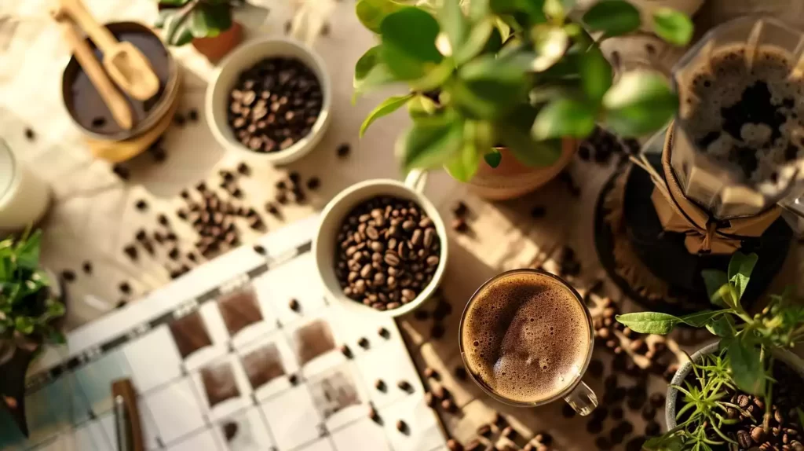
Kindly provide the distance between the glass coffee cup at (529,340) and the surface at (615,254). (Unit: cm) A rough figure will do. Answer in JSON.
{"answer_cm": 10}
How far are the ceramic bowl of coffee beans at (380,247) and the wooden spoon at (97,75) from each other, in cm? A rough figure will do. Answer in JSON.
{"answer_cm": 25}
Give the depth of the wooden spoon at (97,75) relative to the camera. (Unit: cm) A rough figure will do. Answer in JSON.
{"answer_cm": 78}
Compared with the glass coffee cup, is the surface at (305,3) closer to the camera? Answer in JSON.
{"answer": false}
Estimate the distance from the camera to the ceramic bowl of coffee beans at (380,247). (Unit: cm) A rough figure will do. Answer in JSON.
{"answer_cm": 72}
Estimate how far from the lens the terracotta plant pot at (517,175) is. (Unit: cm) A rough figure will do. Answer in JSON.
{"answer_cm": 66}
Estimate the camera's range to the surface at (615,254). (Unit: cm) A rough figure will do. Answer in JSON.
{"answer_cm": 73}
